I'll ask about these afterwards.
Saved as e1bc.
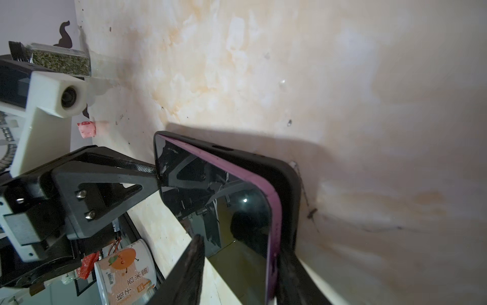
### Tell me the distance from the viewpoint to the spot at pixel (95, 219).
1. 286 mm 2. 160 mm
2

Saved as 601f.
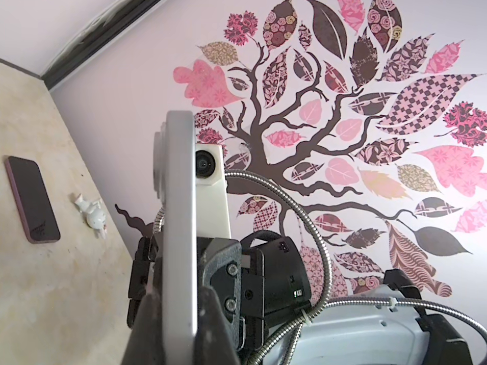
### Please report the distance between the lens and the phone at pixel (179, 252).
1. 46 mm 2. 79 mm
2

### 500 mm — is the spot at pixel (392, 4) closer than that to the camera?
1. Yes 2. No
2

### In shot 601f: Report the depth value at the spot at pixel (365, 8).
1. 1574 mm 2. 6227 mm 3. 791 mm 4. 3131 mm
3

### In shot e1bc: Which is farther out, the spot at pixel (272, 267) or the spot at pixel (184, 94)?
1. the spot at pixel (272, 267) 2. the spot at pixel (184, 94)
2

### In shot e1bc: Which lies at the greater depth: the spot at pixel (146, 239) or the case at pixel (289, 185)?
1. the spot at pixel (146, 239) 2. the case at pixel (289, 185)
1

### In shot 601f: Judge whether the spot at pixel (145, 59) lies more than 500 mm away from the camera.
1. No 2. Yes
2

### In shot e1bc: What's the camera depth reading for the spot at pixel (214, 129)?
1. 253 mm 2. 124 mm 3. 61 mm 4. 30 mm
2

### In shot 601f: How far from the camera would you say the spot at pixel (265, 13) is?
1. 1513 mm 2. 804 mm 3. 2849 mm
2

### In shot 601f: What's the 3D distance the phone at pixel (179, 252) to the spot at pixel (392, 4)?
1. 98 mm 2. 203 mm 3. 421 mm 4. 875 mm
4

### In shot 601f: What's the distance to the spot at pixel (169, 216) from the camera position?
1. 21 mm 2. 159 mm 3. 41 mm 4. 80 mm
4

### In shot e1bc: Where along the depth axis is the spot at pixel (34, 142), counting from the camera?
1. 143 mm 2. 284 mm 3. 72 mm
1

